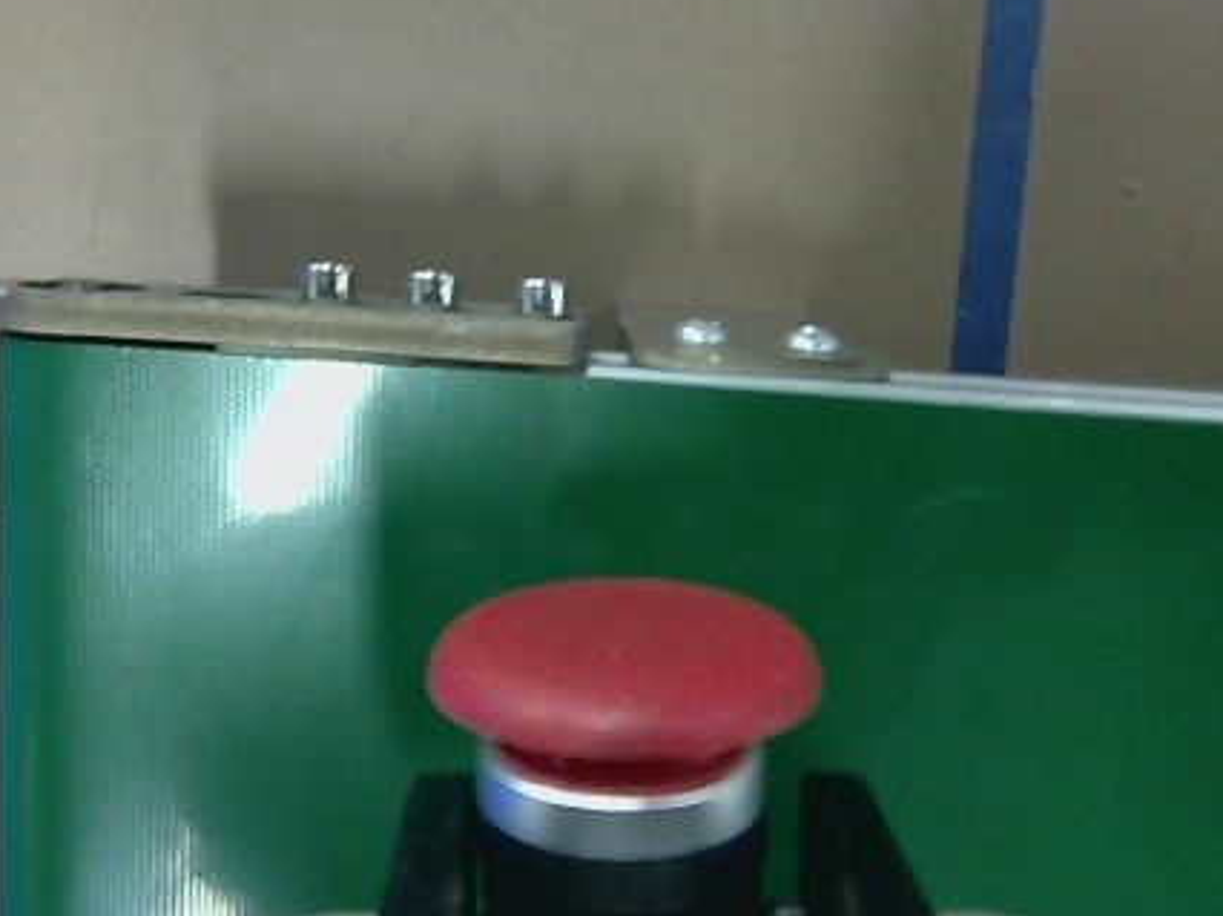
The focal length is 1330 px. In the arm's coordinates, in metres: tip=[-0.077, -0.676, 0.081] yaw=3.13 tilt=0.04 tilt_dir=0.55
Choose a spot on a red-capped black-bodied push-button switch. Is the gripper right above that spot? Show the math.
Red-capped black-bodied push-button switch: pixel (627, 673)
Going straight down, the gripper lands at: (656, 849)
Error right in the image ≈ -0.004 m
Error up in the image ≈ 0.028 m
Image right, in the arm's axes = (cos(yaw), sin(yaw)) = (cos(3.13), sin(3.13)) = (-1.000, 0.012)
Image up, in the arm's axes = (-sin(yaw), cos(yaw)) = (-0.012, -1.000)
Move = error right × image right + error up × image up = -0.004 × (-1.000, 0.012) + 0.028 × (-0.012, -1.000) = (0.004, -0.028) m
Target = tip + move = (-0.077, -0.676) + (0.004, -0.028) = (-0.073, -0.704) m
Distance to move = √(0.004² + (-0.028)²) = 0.028 m
Lined up (within 0.02 m)? 0.028 ≥ 0.02, so no
